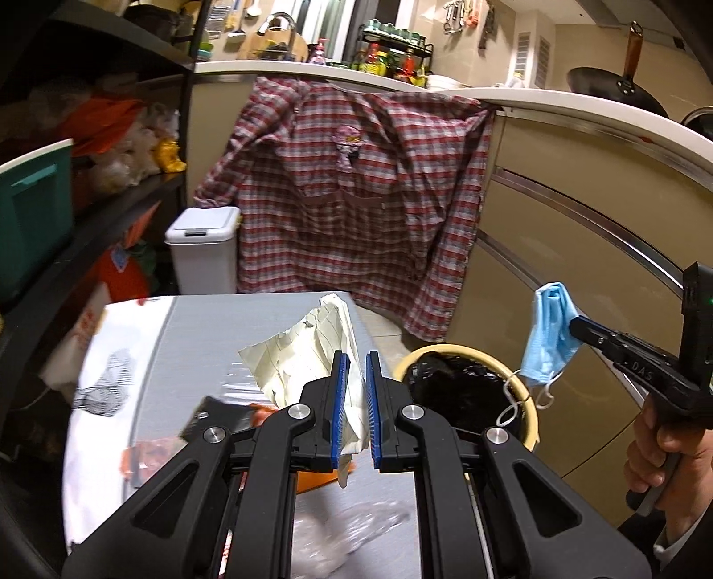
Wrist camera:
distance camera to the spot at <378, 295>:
100.2 centimeters.
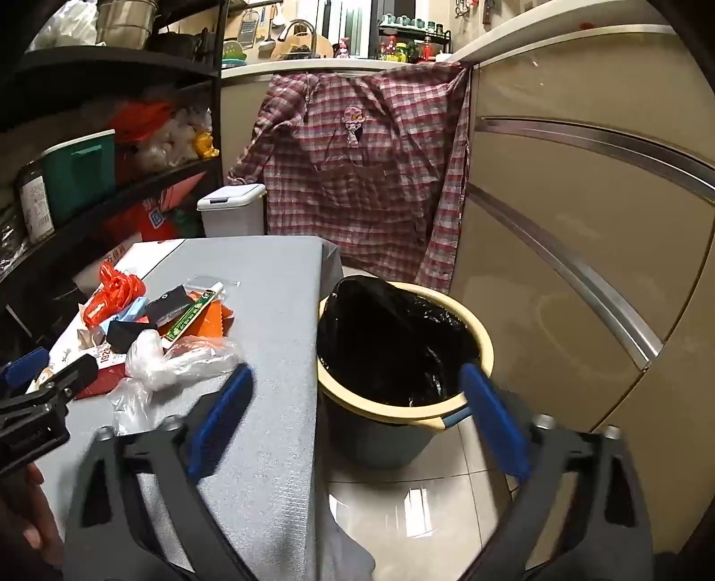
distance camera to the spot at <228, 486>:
17.0 centimeters.
